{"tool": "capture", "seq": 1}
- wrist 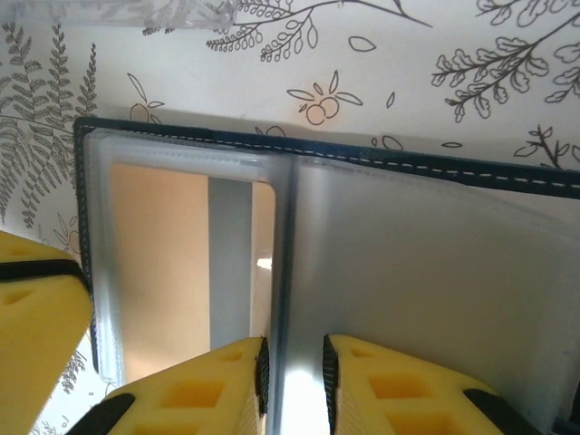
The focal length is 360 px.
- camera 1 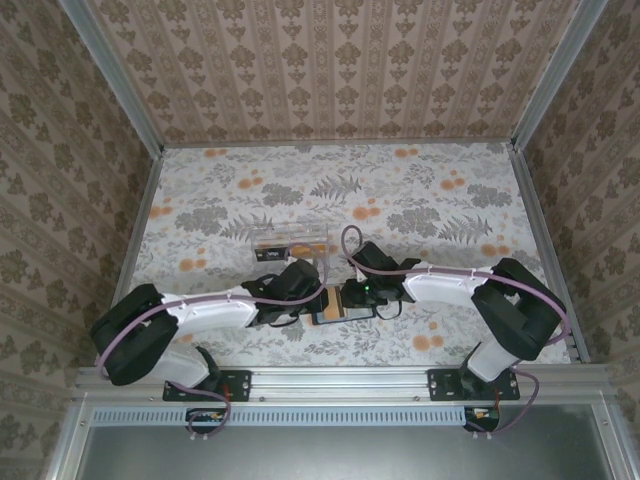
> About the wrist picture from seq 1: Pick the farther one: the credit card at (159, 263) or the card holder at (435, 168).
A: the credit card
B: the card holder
A
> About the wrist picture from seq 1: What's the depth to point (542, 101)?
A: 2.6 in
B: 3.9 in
A
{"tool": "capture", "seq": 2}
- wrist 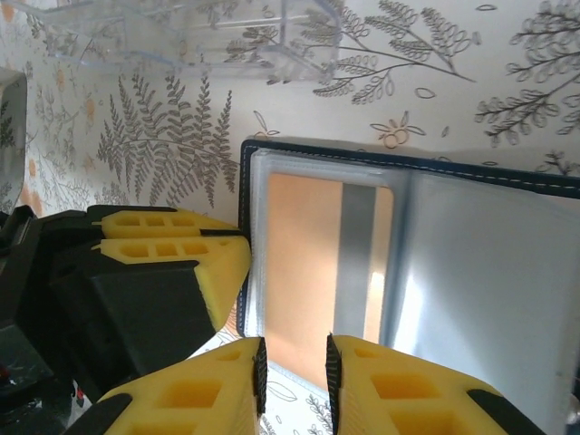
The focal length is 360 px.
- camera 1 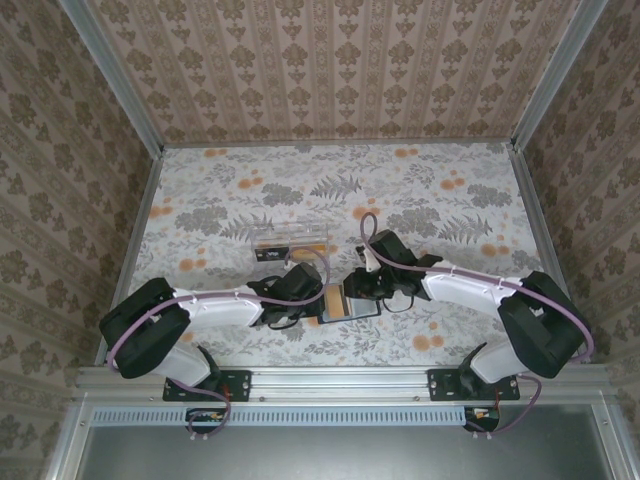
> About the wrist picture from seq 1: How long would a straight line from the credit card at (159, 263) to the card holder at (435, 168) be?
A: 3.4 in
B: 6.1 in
A
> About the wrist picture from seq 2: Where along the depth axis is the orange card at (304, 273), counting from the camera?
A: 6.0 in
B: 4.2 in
A
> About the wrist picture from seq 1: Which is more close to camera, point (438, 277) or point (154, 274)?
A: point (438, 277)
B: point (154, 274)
A
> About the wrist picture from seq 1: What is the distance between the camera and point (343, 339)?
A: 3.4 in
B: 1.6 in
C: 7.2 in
A
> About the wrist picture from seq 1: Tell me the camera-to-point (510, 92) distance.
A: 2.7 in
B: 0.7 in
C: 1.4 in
A
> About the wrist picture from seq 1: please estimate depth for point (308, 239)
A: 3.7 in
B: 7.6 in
A
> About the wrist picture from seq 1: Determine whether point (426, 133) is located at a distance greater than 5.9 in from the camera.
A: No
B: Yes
A
